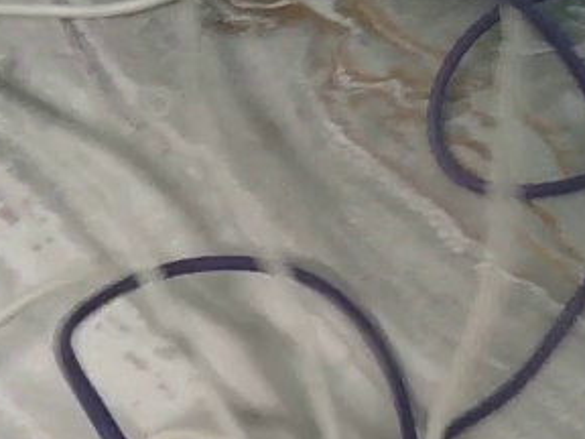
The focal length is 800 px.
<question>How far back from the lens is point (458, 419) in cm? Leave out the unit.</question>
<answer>9.7</answer>
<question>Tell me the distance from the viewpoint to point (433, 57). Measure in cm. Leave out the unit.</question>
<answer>11.4</answer>
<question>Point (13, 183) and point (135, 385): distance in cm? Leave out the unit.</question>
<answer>3.4</answer>
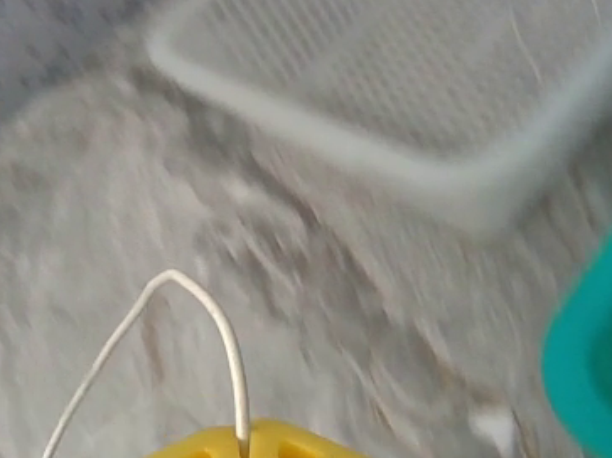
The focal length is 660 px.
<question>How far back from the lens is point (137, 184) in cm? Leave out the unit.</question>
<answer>49.3</answer>
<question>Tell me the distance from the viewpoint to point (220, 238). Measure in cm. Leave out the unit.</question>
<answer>43.1</answer>
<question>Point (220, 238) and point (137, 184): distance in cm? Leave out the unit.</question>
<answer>10.3</answer>
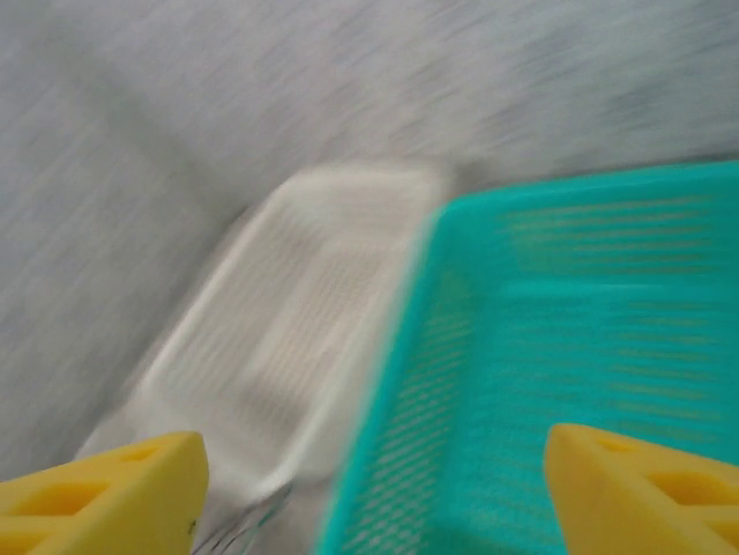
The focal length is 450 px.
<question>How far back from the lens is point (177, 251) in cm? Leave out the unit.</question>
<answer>83.5</answer>
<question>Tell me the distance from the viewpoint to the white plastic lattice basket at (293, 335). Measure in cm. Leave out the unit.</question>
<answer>57.6</answer>
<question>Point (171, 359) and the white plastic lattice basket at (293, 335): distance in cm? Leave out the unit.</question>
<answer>14.5</answer>
